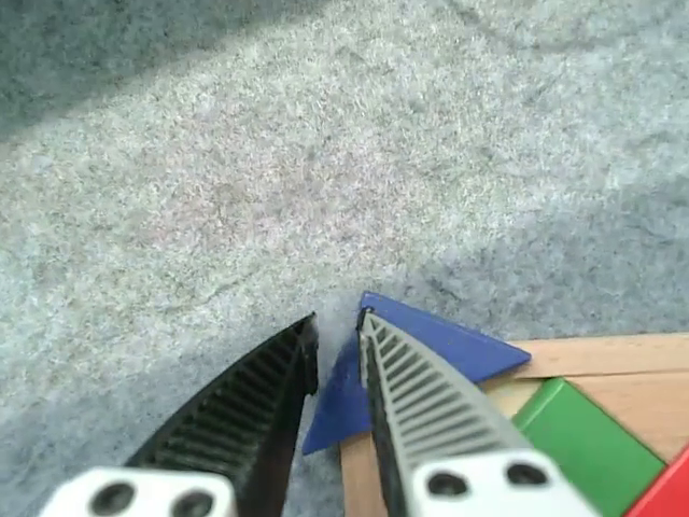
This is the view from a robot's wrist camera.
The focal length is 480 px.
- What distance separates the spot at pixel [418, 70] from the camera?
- 15.2cm
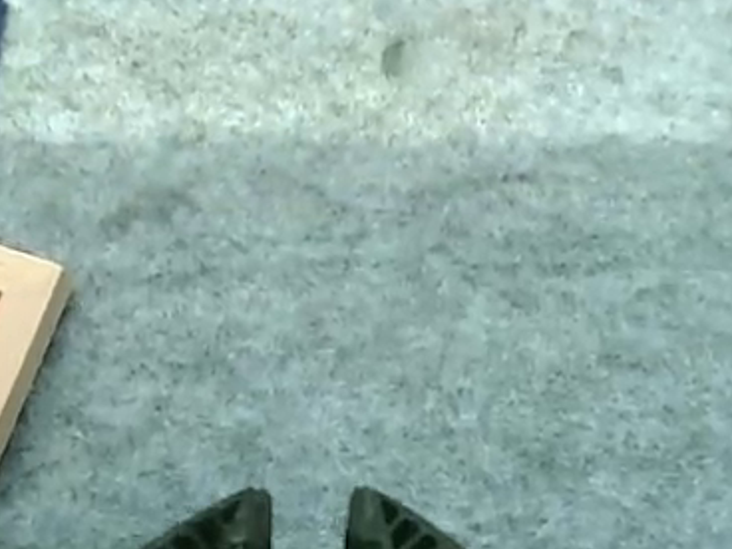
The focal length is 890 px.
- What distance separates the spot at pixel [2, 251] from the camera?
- 17.9cm
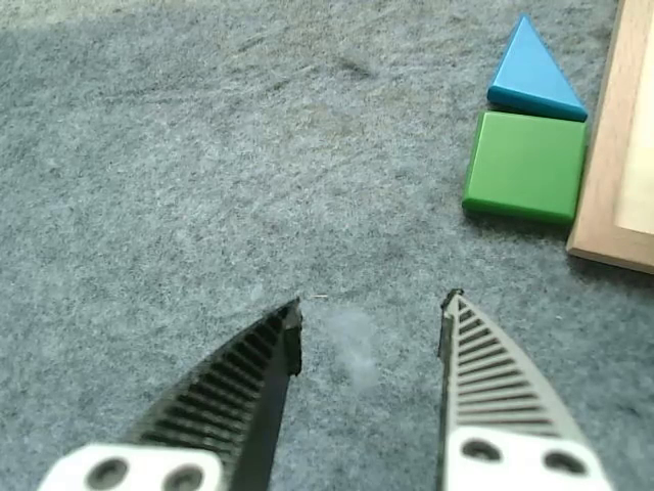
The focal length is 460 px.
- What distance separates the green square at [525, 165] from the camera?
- 15.4cm
